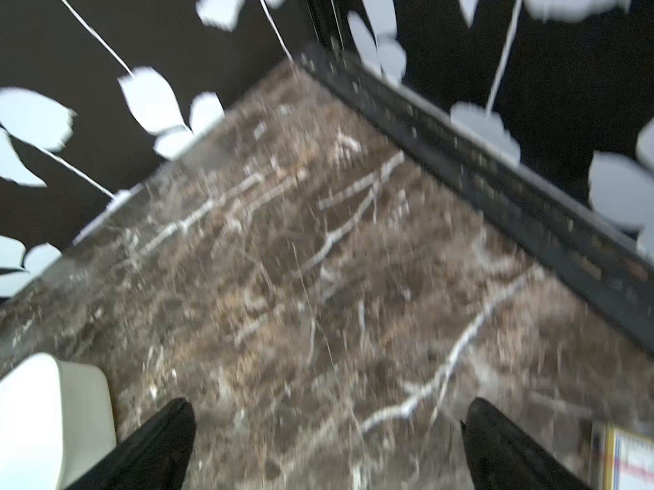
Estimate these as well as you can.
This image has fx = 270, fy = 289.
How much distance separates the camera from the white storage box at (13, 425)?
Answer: About 0.335 m
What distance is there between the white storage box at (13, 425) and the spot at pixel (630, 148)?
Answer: About 0.712 m
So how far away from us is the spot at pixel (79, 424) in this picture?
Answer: About 0.273 m
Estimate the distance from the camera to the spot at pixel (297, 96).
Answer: About 0.440 m
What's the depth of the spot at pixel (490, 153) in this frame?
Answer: About 0.318 m
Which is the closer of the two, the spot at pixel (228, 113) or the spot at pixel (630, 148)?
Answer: The spot at pixel (630, 148)
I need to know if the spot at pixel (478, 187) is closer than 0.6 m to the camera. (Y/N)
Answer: Y
